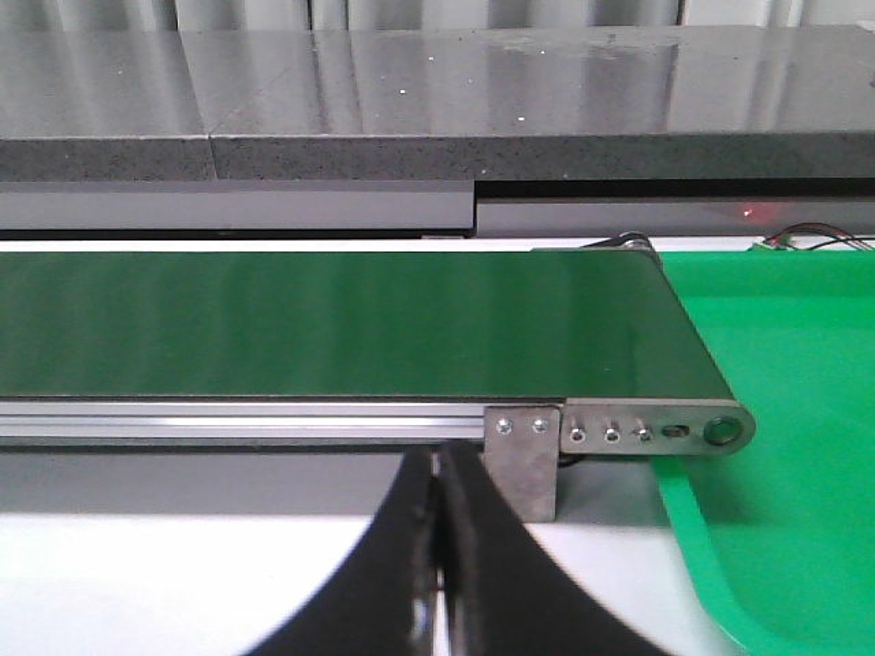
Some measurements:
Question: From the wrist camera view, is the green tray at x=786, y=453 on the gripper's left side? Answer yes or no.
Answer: no

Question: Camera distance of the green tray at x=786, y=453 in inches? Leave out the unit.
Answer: 14.0

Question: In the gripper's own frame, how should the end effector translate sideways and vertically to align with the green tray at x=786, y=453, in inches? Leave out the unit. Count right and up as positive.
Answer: [7.1, -4.9]

